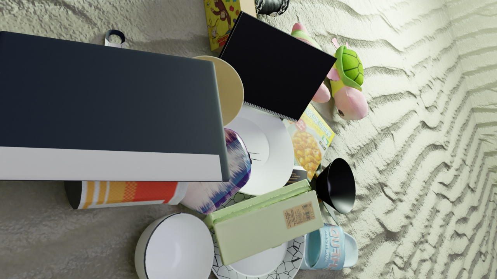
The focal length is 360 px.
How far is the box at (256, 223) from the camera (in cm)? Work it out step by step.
Endpoints: (216, 241), (318, 202)
Actual size ≈ 18.1 cm
Size in pixels = √((318 - 216)² + (241 - 202)²) = 109 px
Depth = focal length × actual size / size in pixels = 360 × 18.1 / 109 = 59.8 cm
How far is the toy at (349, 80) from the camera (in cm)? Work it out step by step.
Endpoints: (336, 38), (345, 120)
Actual size ≈ 21.7 cm
Size in pixels = √((345 - 336)² + (120 - 38)²) = 82 px
Depth = focal length × actual size / size in pixels = 360 × 21.7 / 82 = 95.3 cm
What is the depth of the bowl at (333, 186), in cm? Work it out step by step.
Endpoints: (341, 158), (341, 213)
Actual size ≈ 12.5 cm
Size in pixels = 213 - 158 = 55 px
Depth = focal length × actual size / size in pixels = 360 × 12.5 / 55 = 81.8 cm
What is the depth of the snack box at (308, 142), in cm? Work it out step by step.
Endpoints: (283, 120), (320, 164)
Actual size ≈ 12.7 cm
Size in pixels = √((320 - 283)² + (164 - 120)²) = 57 px
Depth = focal length × actual size / size in pixels = 360 × 12.7 / 57 = 80.2 cm
